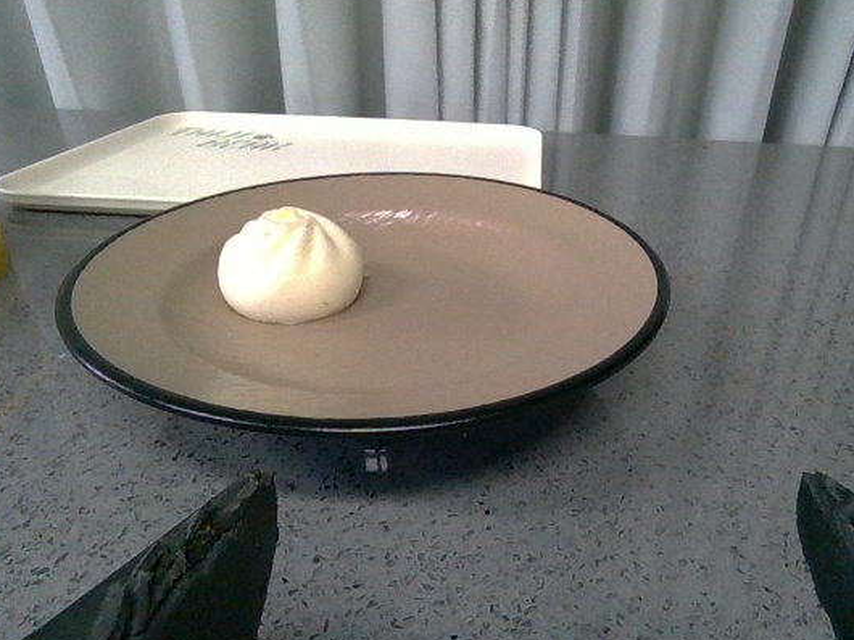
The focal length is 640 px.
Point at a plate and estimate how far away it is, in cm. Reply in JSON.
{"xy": [487, 300], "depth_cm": 28.0}
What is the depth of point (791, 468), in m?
0.222
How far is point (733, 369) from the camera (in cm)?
27.7
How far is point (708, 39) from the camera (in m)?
0.649
